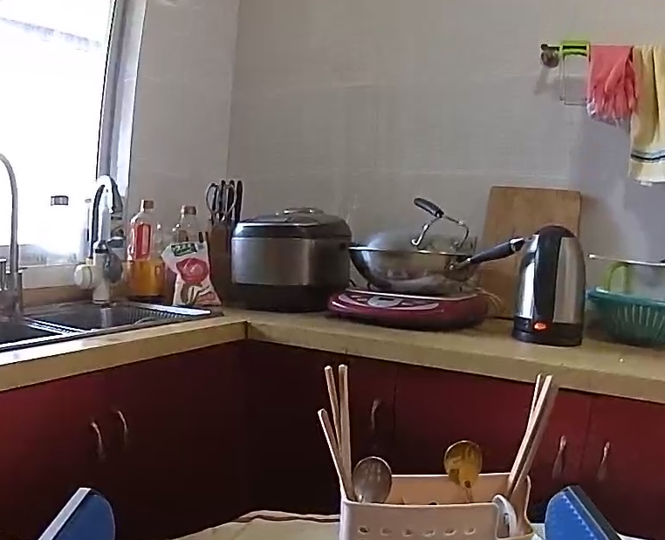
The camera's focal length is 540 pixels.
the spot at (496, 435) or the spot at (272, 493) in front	spot at (496, 435)
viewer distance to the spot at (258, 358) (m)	1.120
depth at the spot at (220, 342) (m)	1.058
